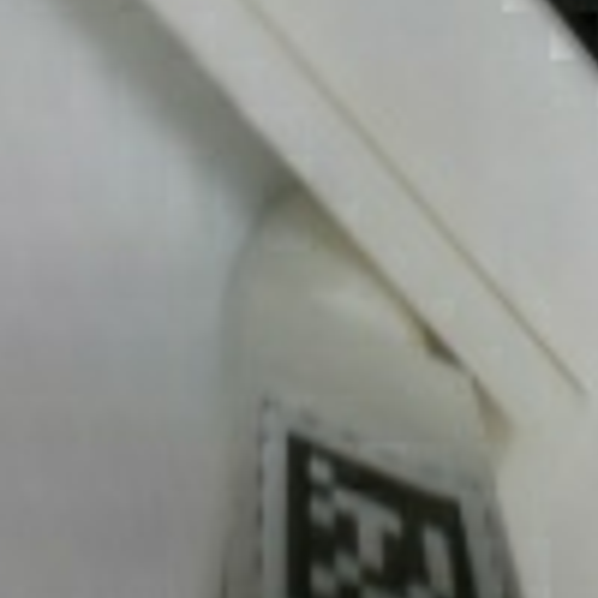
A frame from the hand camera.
Query: Find the depth of the leg at (397, 571). Report lengths in centimeters. Format: JSON
Result: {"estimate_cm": 9.4}
Query: How far away does point (20, 583) sit from the point where this was shot (centimeters)? Format: JSON
Result: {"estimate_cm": 16.7}
Query: how far apart point (170, 128) and the leg at (397, 571)
Report lengths in centimeters. Format: JSON
Result: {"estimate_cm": 7.0}
Query: distance from point (128, 38) to point (296, 403) (centimeters)? Format: JSON
Result: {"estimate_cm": 5.3}
